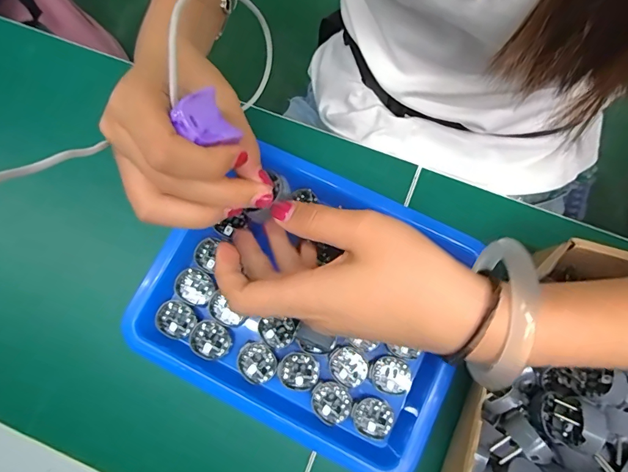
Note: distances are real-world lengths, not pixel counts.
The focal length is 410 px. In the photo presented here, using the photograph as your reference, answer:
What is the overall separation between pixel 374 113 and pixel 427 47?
8.8 centimetres

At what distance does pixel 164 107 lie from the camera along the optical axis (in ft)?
0.60

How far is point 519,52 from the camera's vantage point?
0.596 feet

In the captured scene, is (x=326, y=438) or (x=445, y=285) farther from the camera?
(x=326, y=438)

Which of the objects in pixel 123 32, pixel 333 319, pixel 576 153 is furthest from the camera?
pixel 123 32

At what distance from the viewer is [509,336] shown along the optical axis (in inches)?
6.79

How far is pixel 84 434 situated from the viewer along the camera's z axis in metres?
0.29

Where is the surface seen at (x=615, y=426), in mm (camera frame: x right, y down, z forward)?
(168, 106, 231)

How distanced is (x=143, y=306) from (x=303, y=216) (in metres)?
0.15

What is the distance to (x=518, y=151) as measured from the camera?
346 millimetres

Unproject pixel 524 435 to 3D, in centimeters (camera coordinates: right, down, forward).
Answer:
(12.6, 11.9, 24.8)

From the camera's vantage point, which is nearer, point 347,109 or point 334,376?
point 334,376

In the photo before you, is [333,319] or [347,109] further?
[347,109]

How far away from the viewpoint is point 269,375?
288 millimetres

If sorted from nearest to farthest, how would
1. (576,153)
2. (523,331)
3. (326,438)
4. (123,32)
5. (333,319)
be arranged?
(523,331), (333,319), (326,438), (576,153), (123,32)

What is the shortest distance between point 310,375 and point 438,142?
8.38 inches

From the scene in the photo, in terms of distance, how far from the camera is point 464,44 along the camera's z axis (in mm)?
257

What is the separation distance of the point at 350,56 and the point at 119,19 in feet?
3.44

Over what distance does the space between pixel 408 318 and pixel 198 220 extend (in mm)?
111

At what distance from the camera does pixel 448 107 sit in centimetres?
30.7

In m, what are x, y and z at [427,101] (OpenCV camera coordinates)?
(0.086, -0.101, 0.312)

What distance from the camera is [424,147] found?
35.2 centimetres

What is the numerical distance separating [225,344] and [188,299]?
0.141ft
